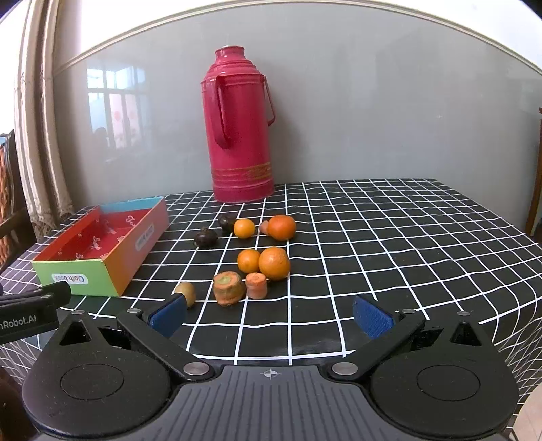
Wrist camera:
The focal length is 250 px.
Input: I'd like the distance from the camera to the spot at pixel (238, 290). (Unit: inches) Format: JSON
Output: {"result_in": 10.7}
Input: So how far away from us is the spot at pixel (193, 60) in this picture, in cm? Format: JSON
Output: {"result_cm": 56.6}
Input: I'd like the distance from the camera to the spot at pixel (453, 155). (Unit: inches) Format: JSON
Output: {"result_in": 25.2}
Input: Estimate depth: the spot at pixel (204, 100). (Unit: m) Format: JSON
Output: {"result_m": 0.508}
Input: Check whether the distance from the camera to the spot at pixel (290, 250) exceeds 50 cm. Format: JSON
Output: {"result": false}
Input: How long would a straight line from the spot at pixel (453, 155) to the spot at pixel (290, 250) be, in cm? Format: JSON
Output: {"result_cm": 69.1}
